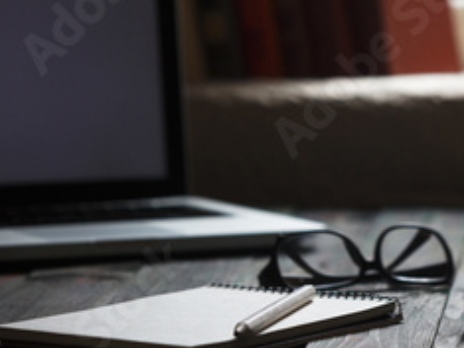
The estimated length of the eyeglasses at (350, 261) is 0.13m.
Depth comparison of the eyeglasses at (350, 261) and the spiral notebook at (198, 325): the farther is the eyeglasses.
